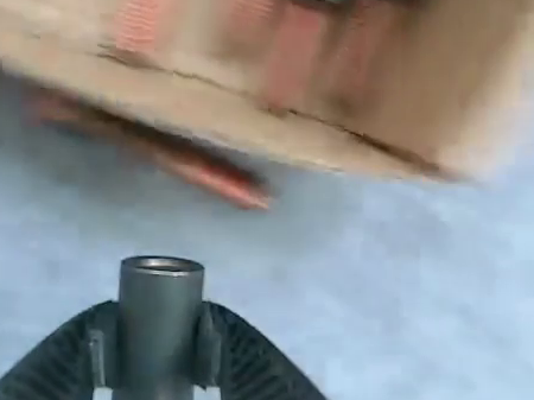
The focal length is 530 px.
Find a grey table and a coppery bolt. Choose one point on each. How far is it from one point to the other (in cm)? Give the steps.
Grey table: pixel (425, 329), depth ≈ 17.2 cm
Coppery bolt: pixel (201, 175), depth ≈ 15.8 cm
Offset in the image plane ≈ 8.6 cm
Depth offset = 17.2 − 15.8 = 1.4 cm
Total distance = √(offset in the image plane² + depth offset²) = √(8.6² + 1.4²) = 8.7 cm
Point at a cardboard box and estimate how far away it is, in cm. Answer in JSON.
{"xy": [69, 27], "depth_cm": 15.7}
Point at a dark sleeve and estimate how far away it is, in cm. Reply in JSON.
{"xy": [160, 293], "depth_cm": 11.2}
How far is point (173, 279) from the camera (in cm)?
11.2
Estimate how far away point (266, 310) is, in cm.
17.4
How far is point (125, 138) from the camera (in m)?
0.158
